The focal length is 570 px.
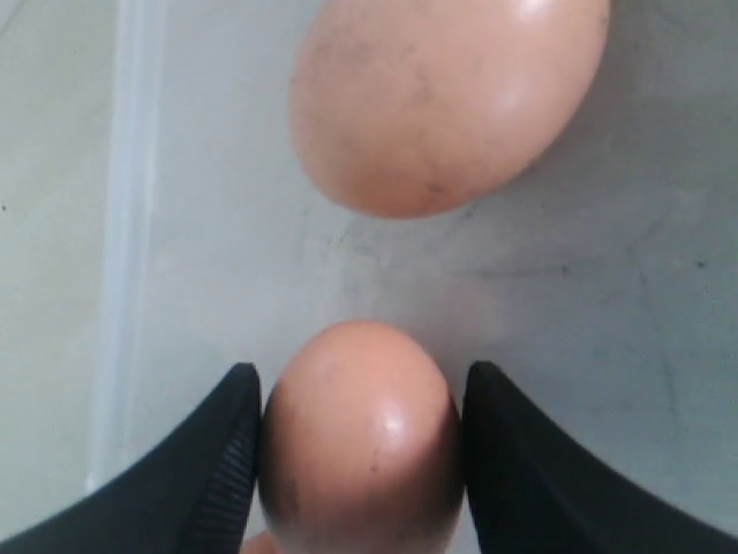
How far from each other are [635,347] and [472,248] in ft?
0.12

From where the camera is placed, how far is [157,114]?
168mm

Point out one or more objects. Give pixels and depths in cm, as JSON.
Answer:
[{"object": "egg", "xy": [360, 455], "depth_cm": 9.5}]

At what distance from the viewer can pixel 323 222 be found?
144 millimetres

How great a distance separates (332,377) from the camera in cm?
10.1

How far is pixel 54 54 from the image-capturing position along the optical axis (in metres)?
0.19

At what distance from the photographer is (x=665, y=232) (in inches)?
4.12

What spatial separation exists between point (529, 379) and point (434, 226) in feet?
0.13

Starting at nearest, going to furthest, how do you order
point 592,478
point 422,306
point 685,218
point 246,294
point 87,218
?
1. point 592,478
2. point 685,218
3. point 422,306
4. point 246,294
5. point 87,218

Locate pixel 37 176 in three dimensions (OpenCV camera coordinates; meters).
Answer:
(-0.117, -0.028, 0.203)

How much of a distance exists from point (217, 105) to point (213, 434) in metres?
0.10

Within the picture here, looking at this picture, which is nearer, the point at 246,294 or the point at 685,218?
the point at 685,218

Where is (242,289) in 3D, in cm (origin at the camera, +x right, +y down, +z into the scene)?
(-3.5, 1.0, 16.2)

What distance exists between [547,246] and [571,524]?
6.1 cm

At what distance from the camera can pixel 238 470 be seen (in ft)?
0.32

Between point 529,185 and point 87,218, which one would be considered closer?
point 529,185

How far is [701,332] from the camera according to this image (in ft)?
0.34

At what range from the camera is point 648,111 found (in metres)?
0.10
